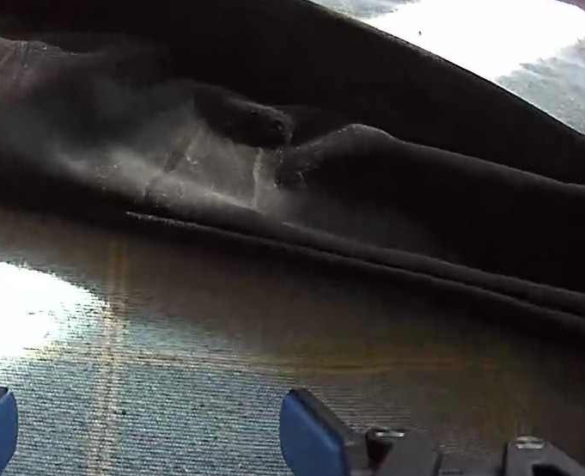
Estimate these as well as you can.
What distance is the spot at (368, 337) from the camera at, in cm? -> 25.3 cm
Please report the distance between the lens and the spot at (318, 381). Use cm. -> 23.5 cm
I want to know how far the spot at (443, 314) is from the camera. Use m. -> 0.267 m
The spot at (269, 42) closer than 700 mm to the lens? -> yes
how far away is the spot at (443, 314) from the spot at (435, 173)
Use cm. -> 7.5 cm
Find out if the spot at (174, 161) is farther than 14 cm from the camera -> yes
